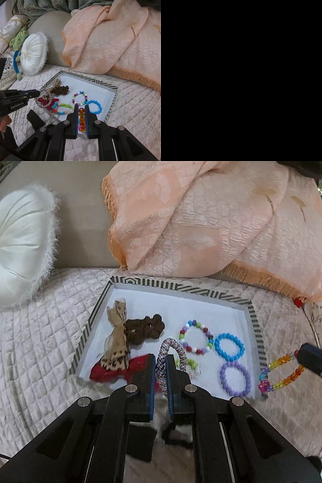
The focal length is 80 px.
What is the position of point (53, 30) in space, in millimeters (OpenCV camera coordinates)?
(-194, -377, 453)

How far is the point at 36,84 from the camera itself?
452 millimetres

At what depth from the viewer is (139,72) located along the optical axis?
0.284m

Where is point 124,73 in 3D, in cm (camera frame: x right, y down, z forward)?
(21.1, -3.7, 32.8)

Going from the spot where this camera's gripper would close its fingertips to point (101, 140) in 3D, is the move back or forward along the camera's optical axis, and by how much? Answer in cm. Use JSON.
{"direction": "back", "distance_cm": 7.7}

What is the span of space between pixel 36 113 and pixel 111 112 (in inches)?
12.72

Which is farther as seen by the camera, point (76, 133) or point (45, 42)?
point (45, 42)

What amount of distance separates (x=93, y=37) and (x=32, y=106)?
0.466 meters

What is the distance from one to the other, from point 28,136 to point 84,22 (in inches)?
23.60

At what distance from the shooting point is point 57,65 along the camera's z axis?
625mm

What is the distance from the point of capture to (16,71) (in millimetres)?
559

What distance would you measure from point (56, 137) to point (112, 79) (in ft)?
1.276

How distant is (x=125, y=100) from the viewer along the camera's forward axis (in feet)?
0.899

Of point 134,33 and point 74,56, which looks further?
point 74,56

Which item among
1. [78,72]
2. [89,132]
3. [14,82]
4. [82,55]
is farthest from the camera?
[14,82]

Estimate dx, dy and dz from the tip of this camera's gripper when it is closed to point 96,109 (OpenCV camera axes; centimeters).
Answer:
(5.9, 6.0, 14.2)

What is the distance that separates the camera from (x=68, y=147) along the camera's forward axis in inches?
6.78

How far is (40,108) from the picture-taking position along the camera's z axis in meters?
0.305

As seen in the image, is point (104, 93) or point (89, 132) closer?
point (89, 132)

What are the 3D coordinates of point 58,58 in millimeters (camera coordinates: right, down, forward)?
(-174, -178, 578)

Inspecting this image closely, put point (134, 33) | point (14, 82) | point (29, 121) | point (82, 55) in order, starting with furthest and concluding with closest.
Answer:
point (14, 82), point (82, 55), point (29, 121), point (134, 33)

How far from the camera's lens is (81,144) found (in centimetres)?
17.9

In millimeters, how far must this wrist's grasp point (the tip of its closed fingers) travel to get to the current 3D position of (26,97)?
117

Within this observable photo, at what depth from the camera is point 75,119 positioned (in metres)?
0.082

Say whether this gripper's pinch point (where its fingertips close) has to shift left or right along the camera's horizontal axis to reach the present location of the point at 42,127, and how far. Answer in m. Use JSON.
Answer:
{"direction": "left", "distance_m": 0.040}

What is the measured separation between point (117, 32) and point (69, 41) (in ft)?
0.846

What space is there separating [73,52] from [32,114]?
0.377 metres
